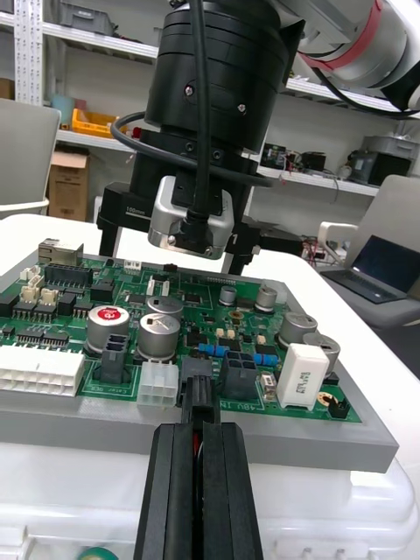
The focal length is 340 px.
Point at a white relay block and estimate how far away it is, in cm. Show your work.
Location: (299, 374)
Edges: (293, 407), (312, 345)
Size in the image = √((312 - 293)² + (407 - 345)²) = 65 px
Physical size ≈ 2.5 cm
Distance = focal length × physical size / size in the image = 340 × 2.5 / 65 = 13.1 cm
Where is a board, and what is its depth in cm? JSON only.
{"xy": [80, 346], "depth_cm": 15.7}
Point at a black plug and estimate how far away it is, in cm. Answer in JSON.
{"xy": [194, 390], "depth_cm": 12.1}
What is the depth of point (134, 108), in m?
2.607
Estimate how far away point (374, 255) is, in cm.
168.6
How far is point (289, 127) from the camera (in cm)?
281.1
